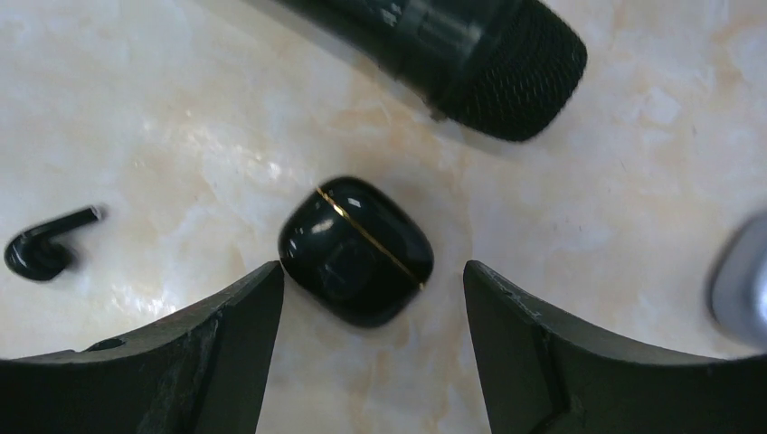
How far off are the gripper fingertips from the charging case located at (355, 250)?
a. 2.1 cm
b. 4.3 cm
a
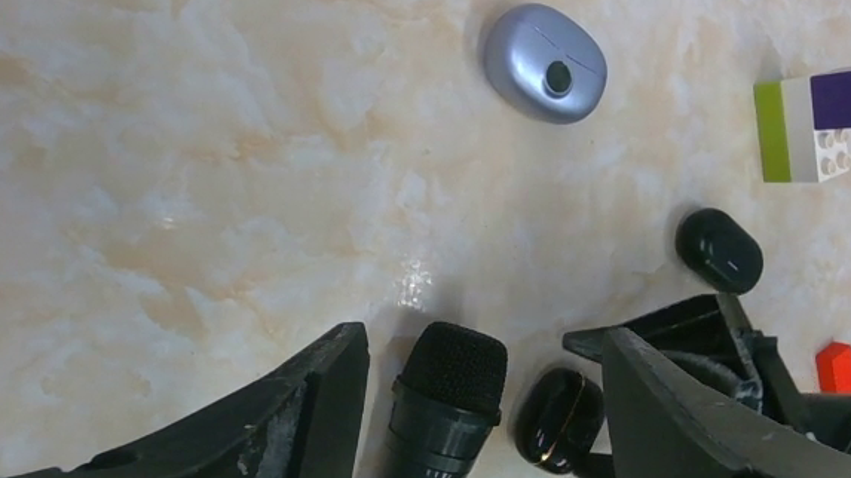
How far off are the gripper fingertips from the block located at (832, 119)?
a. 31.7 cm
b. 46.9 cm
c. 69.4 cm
a
